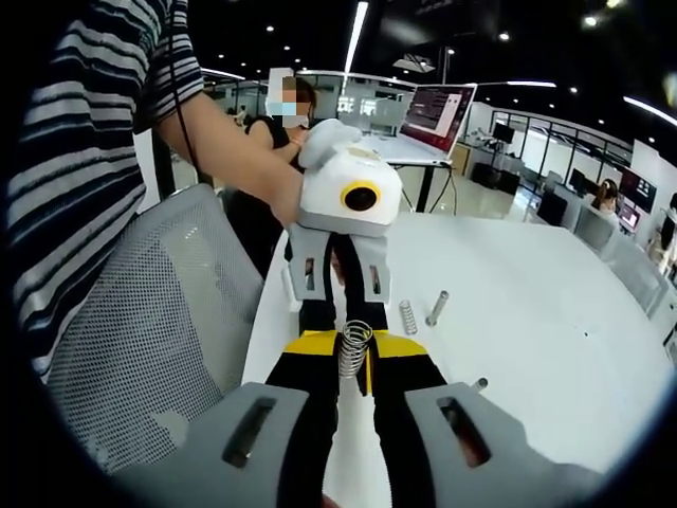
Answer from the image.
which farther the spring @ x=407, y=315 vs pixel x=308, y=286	The spring @ x=407, y=315
